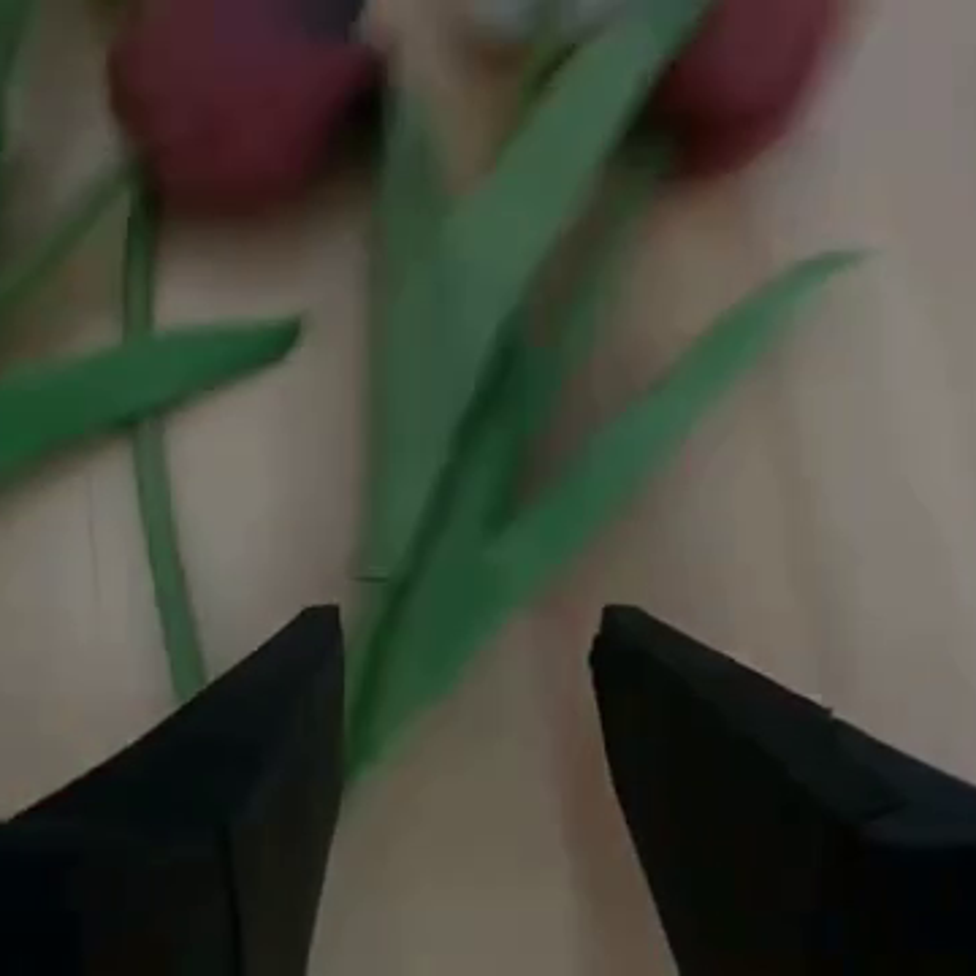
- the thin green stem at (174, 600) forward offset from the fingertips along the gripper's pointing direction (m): 0.03
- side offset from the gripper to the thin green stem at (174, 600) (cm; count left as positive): 5
